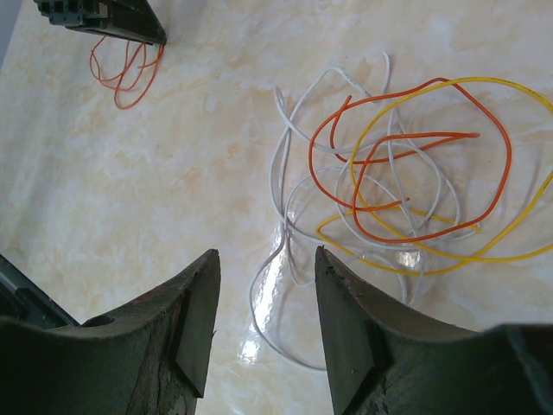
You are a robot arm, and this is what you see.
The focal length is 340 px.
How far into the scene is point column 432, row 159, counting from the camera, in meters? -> around 0.196 meters
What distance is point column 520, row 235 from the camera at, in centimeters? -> around 16.8 centimeters
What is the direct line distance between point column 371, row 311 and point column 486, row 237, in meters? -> around 0.128 meters
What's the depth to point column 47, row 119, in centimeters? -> around 46.4 centimeters
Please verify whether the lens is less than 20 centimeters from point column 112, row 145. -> no
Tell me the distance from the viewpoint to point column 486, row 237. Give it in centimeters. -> around 17.5 centimeters
